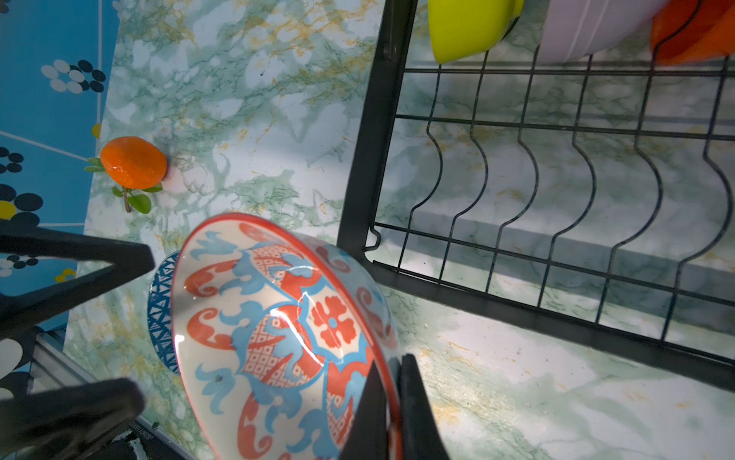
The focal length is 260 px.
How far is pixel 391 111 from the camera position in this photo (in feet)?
0.698

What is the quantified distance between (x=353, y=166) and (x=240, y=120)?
0.218 meters

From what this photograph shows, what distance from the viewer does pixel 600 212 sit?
19.5 cm

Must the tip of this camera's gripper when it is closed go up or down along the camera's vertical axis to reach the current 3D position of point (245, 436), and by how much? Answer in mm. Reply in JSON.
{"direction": "down", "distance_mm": 44}

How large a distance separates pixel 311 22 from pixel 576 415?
43.1 cm

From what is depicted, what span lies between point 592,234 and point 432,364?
0.535ft

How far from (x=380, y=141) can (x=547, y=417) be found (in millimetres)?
243

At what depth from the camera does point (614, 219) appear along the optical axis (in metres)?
0.192

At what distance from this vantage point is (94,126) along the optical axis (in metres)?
0.441

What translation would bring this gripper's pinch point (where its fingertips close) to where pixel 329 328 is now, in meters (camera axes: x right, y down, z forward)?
(-0.029, 0.001, 0.044)

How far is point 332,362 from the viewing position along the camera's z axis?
0.138m

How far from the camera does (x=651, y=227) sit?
0.185 metres

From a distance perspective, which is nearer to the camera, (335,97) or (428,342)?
(428,342)

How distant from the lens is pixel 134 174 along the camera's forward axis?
0.321 metres

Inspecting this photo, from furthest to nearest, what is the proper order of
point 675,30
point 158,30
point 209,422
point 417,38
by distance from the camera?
point 158,30 > point 417,38 > point 675,30 > point 209,422

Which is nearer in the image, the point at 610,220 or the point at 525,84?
the point at 610,220

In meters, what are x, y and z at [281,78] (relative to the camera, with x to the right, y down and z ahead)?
(-0.118, -0.162, 0.303)

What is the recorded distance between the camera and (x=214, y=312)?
0.132m

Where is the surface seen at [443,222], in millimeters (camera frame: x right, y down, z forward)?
(56, -2, 231)

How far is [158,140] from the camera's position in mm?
371

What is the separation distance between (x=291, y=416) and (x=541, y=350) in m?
0.189

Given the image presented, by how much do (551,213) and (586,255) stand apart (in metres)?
0.038

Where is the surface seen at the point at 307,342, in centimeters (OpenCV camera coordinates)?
(-4.2, 6.2, 14.6)

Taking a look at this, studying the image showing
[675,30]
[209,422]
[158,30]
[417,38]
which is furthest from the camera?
[158,30]

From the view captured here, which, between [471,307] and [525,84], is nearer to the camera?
[471,307]

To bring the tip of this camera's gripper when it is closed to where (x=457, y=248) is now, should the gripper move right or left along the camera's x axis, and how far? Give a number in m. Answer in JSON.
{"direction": "right", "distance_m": 0.066}

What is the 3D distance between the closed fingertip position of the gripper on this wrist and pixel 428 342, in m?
0.153
